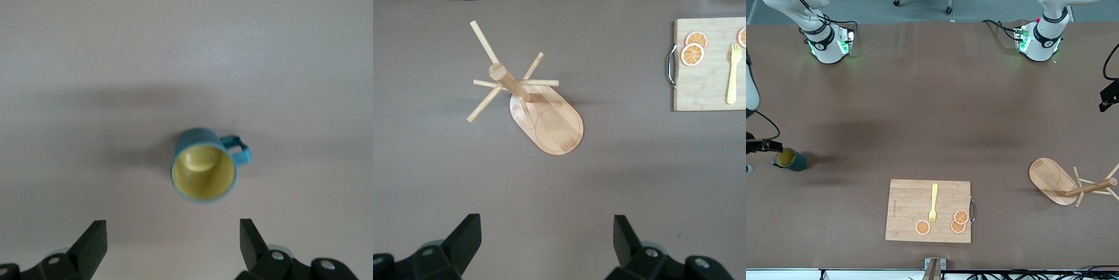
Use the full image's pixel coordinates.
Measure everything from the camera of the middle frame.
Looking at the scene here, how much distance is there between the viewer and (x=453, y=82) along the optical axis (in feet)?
1.971

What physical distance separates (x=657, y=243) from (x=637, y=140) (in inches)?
11.80

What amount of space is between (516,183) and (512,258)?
21.7 centimetres

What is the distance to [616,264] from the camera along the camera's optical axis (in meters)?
0.639

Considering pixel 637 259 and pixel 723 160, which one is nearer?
pixel 637 259

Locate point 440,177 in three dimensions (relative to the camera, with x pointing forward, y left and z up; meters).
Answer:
(0.616, 0.332, -0.095)

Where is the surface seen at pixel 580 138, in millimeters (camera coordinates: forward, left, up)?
(605, -50, 12)

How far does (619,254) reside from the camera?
13.2 centimetres

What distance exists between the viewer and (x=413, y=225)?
0.624m

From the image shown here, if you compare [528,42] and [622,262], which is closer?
[622,262]

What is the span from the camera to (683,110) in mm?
599

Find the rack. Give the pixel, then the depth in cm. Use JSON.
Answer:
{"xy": [530, 105], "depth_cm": 59.6}

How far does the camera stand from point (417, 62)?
59.5 cm

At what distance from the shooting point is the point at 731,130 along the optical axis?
0.620 m

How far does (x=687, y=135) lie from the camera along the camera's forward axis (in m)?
0.618

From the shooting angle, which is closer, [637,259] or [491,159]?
[637,259]

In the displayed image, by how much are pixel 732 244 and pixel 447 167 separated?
830 millimetres

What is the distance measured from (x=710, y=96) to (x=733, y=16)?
0.714 feet
